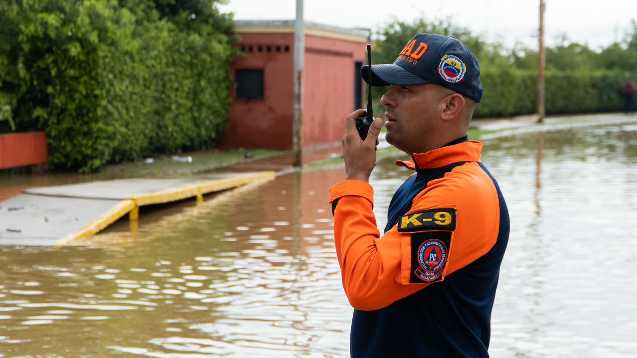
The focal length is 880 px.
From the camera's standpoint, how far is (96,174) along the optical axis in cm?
1639

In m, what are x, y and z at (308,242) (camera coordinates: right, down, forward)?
(-0.11, 0.71, 9.87)

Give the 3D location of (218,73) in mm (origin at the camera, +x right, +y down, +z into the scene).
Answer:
(-2532, -2670, 22203)

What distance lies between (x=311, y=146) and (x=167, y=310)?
57.0 ft

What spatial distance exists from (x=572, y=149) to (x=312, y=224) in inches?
560

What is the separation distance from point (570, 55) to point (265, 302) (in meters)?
52.2

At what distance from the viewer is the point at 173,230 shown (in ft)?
34.6

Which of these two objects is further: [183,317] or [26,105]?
[26,105]

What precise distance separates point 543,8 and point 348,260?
1481 inches

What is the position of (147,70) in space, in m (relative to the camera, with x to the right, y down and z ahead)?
(-3.58, -2.28, 18.44)

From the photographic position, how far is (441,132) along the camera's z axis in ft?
8.57

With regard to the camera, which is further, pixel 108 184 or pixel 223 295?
pixel 108 184

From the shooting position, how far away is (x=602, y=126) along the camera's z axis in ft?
119

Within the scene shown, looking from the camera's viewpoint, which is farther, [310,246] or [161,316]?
[310,246]

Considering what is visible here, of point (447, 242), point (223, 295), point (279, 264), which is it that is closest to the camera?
point (447, 242)

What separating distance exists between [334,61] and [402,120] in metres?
23.0

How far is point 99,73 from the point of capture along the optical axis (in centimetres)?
1608

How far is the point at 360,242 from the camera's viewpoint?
8.01 feet

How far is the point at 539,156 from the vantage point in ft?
69.5

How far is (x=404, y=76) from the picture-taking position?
2.57 m

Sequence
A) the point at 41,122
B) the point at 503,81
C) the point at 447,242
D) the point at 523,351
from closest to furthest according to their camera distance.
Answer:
1. the point at 447,242
2. the point at 523,351
3. the point at 41,122
4. the point at 503,81

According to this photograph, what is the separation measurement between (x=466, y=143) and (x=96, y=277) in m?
5.91

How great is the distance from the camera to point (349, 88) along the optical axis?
26.9m
